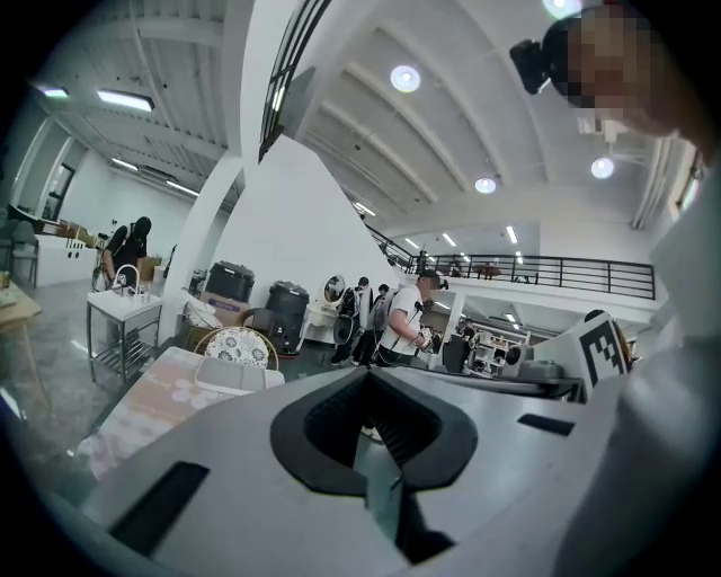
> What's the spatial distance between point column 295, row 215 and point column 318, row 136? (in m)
4.46 m
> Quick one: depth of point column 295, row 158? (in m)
2.62 m
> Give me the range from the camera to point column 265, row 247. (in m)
2.60 m
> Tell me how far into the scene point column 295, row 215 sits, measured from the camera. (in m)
2.81 m
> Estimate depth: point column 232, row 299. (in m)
1.73 m
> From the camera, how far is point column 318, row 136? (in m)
4.75 m
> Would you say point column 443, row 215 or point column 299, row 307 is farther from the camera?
point column 443, row 215
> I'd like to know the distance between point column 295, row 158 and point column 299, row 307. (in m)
2.73 m
